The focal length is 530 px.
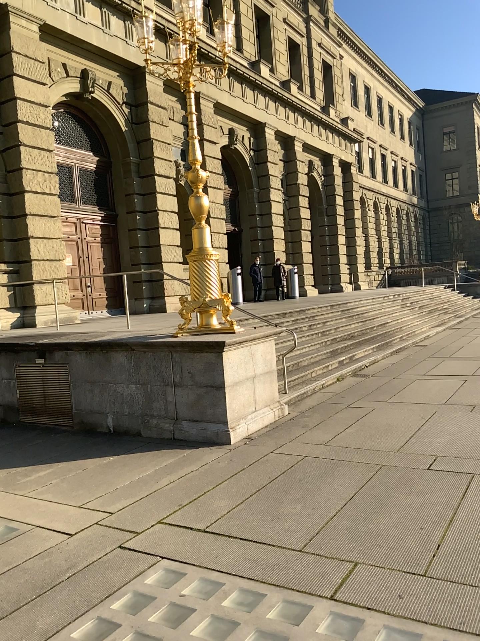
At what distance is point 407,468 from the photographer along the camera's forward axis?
438cm

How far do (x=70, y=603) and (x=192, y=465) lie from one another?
216cm

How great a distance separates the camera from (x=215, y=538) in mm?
3459

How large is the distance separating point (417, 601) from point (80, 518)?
2.43m

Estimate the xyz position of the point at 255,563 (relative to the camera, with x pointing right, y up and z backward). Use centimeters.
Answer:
(9, -146, -310)

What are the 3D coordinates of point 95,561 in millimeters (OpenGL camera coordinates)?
(-893, -1533, -3297)

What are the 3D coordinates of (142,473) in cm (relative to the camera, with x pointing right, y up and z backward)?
(-88, -146, -486)

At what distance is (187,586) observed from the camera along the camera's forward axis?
9.65 feet

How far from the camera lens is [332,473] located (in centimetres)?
443

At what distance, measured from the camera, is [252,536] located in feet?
11.3

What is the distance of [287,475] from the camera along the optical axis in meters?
4.47

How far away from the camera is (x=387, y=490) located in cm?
398

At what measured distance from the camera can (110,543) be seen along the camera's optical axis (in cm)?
351

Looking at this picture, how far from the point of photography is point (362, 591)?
9.02 ft
